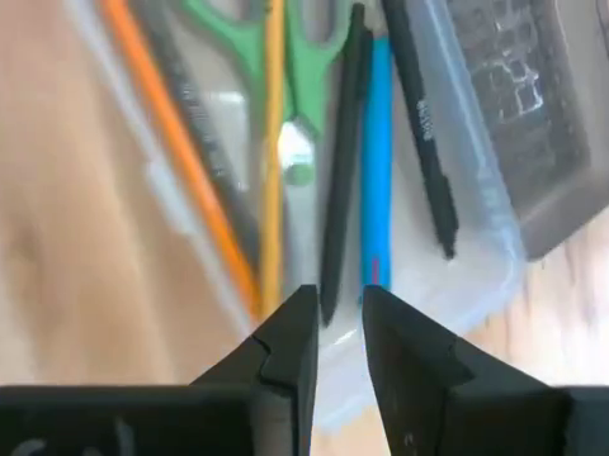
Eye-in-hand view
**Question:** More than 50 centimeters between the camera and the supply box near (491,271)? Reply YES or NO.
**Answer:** NO

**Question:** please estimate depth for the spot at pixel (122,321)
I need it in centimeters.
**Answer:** It's about 16.1 centimeters away.

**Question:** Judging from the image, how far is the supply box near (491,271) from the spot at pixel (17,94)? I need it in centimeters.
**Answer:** Around 21.4 centimeters, point to point.

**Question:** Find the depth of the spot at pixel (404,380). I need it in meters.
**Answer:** It's roughly 0.075 meters from the lens.

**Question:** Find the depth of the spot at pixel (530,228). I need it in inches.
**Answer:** The camera is 9.2 inches from the spot at pixel (530,228).

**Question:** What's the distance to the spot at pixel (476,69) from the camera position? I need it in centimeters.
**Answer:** Maybe 22.6 centimeters.

